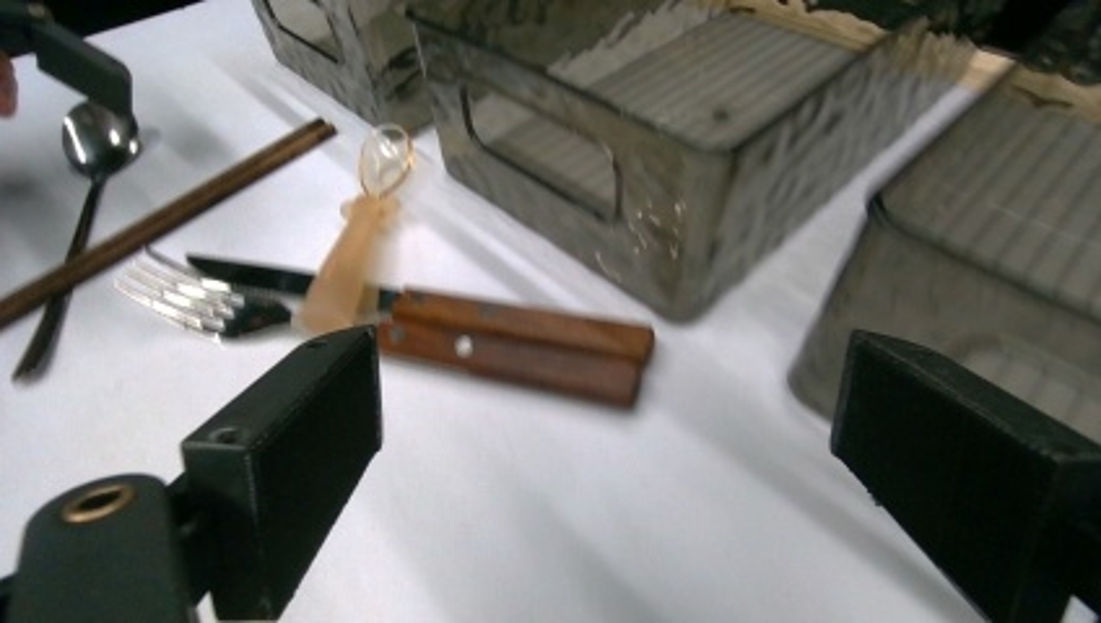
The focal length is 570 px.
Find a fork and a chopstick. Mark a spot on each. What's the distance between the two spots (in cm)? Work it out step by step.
Fork: at (196, 302), depth ≈ 23.3 cm
Chopstick: at (307, 136), depth ≈ 30.2 cm
Gap in the image plane ≈ 9.2 cm
Depth gap = 30.2 − 23.3 = 6.9 cm
Total distance = √(gap in the image plane² + depth gap²) = √(9.2² + 6.9²) = 11.5 cm
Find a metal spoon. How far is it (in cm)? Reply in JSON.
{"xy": [102, 144], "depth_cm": 29.2}
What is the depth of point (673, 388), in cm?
19.3
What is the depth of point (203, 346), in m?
0.219
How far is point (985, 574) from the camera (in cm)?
6.8
